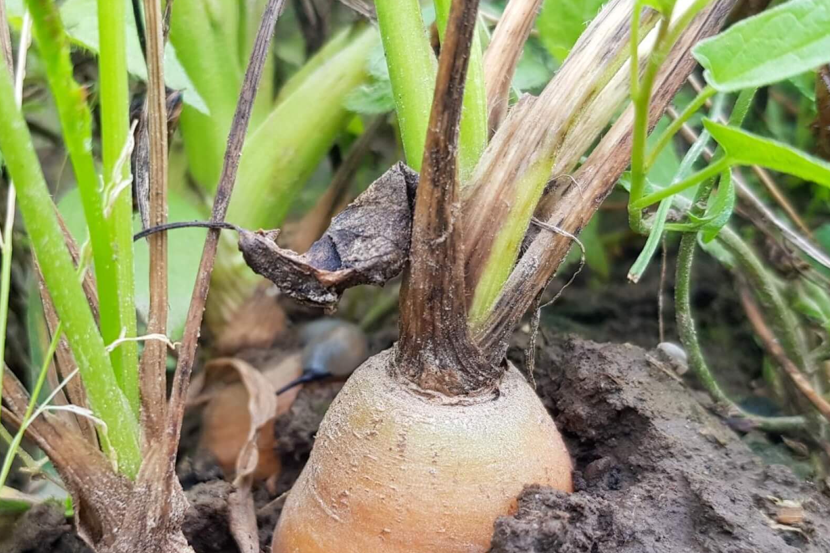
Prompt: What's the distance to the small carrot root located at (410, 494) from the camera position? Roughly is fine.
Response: Approx. 23 centimeters.

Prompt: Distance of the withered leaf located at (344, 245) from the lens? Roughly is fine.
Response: Approx. 23 centimeters.

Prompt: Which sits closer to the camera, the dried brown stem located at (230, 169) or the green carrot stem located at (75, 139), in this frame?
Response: The green carrot stem.

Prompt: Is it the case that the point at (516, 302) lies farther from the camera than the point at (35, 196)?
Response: Yes.

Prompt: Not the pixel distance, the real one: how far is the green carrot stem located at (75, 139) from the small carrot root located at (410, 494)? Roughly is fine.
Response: Approx. 9 centimeters.

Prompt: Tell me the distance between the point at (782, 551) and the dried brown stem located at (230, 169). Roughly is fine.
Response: Approx. 12 centimeters.

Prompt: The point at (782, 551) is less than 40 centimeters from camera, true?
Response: Yes.

